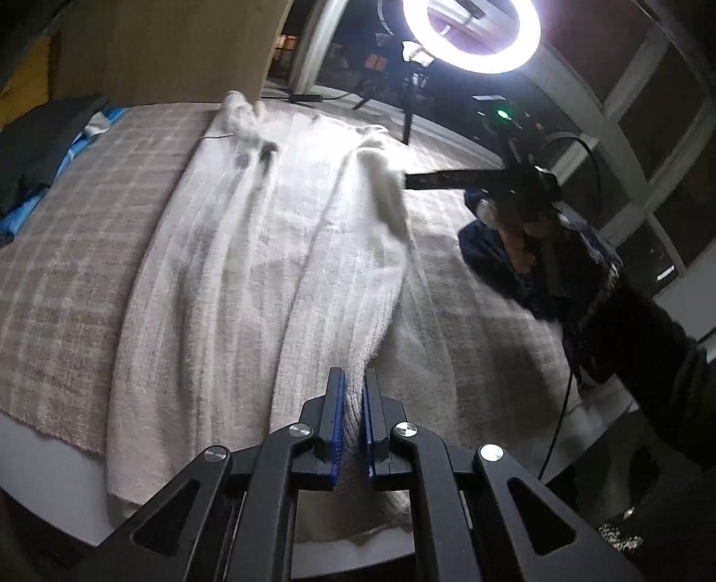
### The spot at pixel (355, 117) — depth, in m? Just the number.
0.511

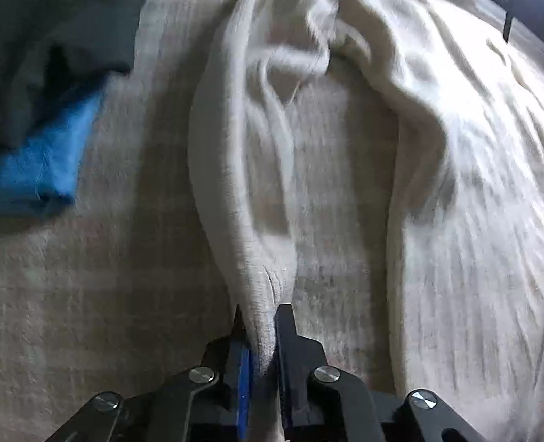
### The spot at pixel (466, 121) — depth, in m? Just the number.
0.206

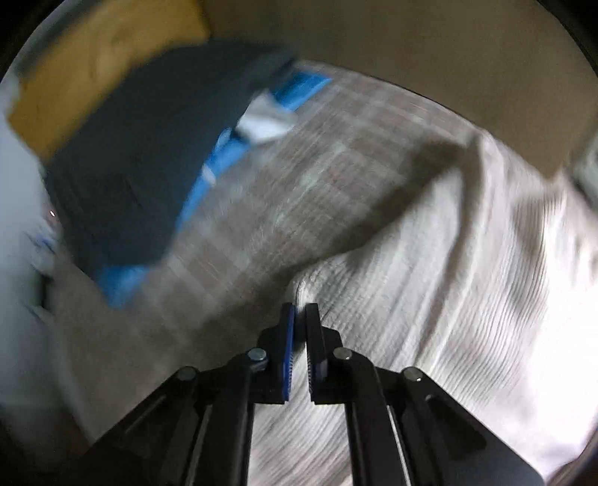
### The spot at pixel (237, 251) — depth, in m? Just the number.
0.167

